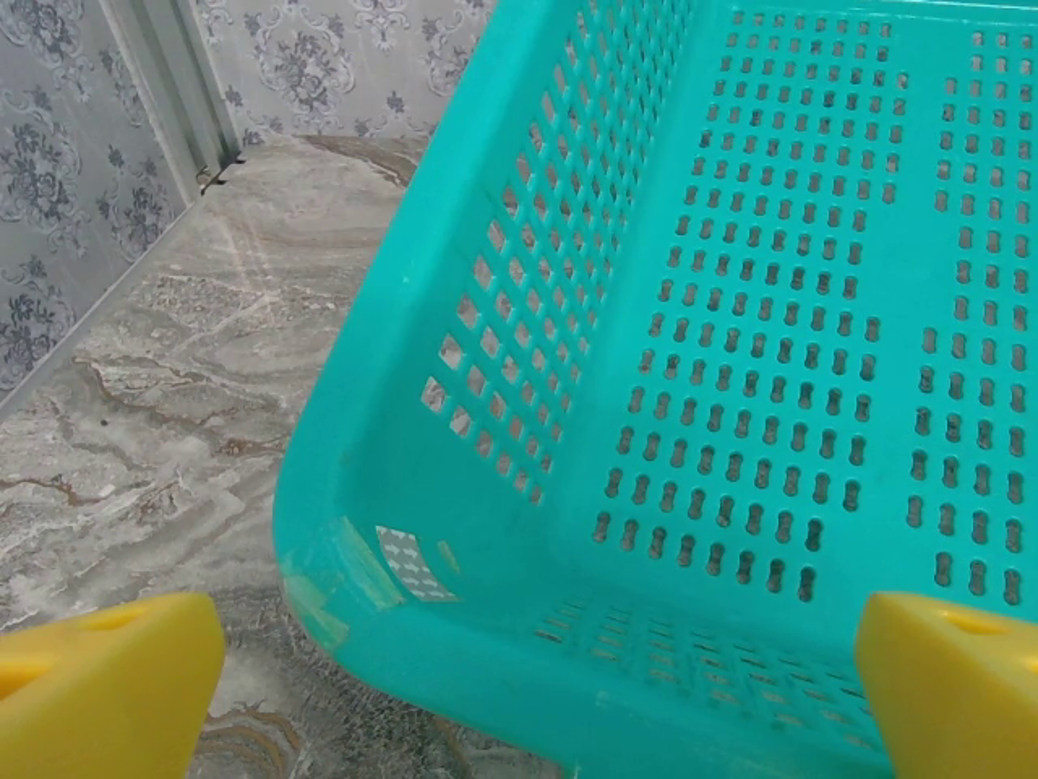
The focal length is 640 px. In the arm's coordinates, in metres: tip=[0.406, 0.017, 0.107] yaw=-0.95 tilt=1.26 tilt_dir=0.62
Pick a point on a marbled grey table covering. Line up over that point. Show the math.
Marbled grey table covering: pixel (141, 455)
Spot straight below the gripper: (535, 638)
Offset right in the image ≈ -0.144 m
Offset up in the image ≈ 0.107 m
Image right, in the arm's axes = (cos(yaw), sin(yaw)) = (cos(-0.95), sin(-0.95)) = (0.582, -0.813)
Image up, in the arm's axes = (-sin(yaw), cos(yaw)) = (0.813, 0.582)
Move = offset right × image right + offset up × image up = -0.144 × (0.582, -0.813) + 0.107 × (0.813, 0.582) = (0.003, 0.179) m
New position = tip + move = (0.406, 0.017) + (0.003, 0.179) = (0.409, 0.196) m
Length of the move = √(0.003² + 0.179²) = 0.179 m
Lined up already (within 0.02 m)? 0.179 ≥ 0.02, so no
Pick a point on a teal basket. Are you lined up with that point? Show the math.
Teal basket: pixel (675, 382)
Spot straight below the gripper: (535, 638)
Offset right in the image ≈ 0.049 m
Offset up in the image ≈ 0.119 m
Image right, in the arm's axes = (cos(yaw), sin(yaw)) = (cos(-0.95), sin(-0.95)) = (0.582, -0.813)
Image up, in the arm's axes = (-sin(yaw), cos(yaw)) = (0.813, 0.582)
Move = offset right × image right + offset up × image up = 0.049 × (0.582, -0.813) + 0.119 × (0.813, 0.582) = (0.125, 0.029) m
New position = tip + move = (0.406, 0.017) + (0.125, 0.029) = (0.531, 0.046) m
Length of the move = √(0.125² + 0.029²) = 0.128 m
Lined up (within 0.02 m)? 0.128 ≥ 0.02, so no
